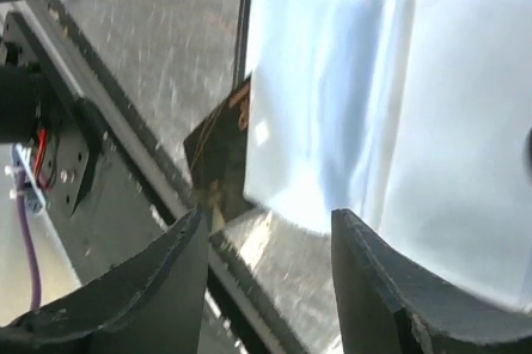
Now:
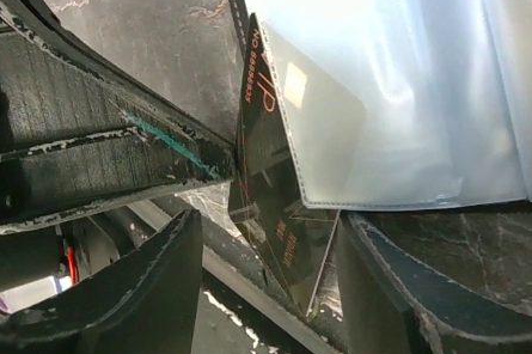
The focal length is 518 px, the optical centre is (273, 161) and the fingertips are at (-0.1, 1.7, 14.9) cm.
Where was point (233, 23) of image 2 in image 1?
[235, 52]
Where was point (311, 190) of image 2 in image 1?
[248, 185]
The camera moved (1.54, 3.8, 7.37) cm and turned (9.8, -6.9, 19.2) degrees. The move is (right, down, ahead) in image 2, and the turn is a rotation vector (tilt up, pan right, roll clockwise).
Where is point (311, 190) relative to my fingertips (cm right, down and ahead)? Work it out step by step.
In image 1: (248, 185)
Lens distortion: small
With the camera's turn undone = (248, 185) rotated by (-9.8, 6.9, -19.2) degrees = (334, 271)
Parallax in y = 271 - 190 = 81 px
Pixels from centre = 271 - 161 = 110 px
Depth = (focal length · move down - pixels from centre · move ahead) / parallax = (518 · 3.8 - 110 · 7.37) / 81 = (1968.4 - 810.7) / 81 = 1157.7 / 81 = 14.3 cm
Right of the camera = (x - centre x) · depth / focal length = (311 - 273) · 14.3 / 518 = 1.0 cm
Down from the camera = (y - centre y) · depth / focal length = (190 - 161) · 14.3 / 518 = 0.8 cm
From the fingertips = (right, down, depth) - fingertips = (1.0, 0.8, 14.3) - (-0.1, 1.7, 14.9) = (1.1, -0.9, -0.6) cm
Between the fingers? maybe
